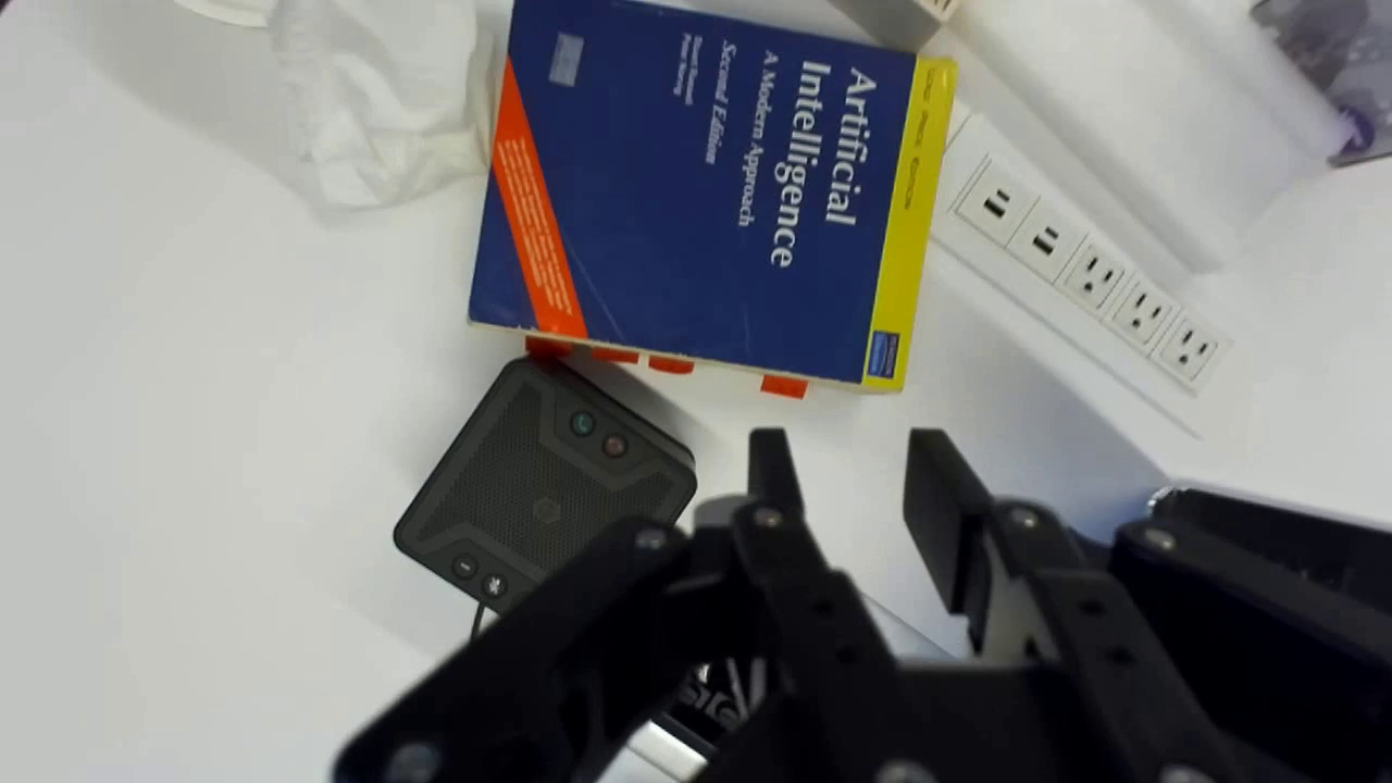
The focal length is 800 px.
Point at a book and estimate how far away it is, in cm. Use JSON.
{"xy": [712, 181], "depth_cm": 43.0}
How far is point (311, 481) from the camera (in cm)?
46.8
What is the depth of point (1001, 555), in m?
0.118
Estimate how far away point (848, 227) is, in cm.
43.6
